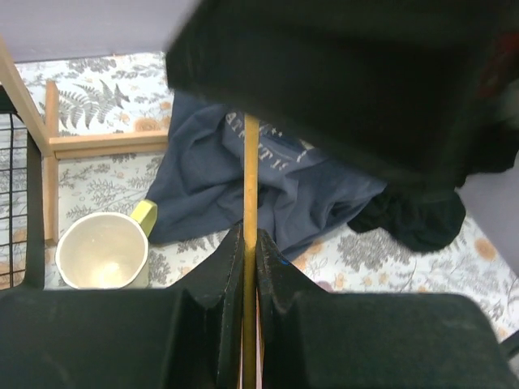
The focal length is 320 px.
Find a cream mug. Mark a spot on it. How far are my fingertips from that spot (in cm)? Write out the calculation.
Where the fingertips would meet: at (250, 235), depth ≈ 14.9 cm
Cream mug: at (101, 250), depth ≈ 32.1 cm
Forward = object depth - fingertip depth = 32.1 - 14.9 = 17.2 cm
Right of the fingertips ≈ -15.2 cm
Down from the fingertips ≈ 3.6 cm
Straight-line distance = sqrt(forward^2 + right^2 + down^2) = sqrt(17.2^2 + (-15.2)^2 + 3.6^2) = 23.2 cm
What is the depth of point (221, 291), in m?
0.08
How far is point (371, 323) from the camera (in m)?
0.03
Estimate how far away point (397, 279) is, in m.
0.49
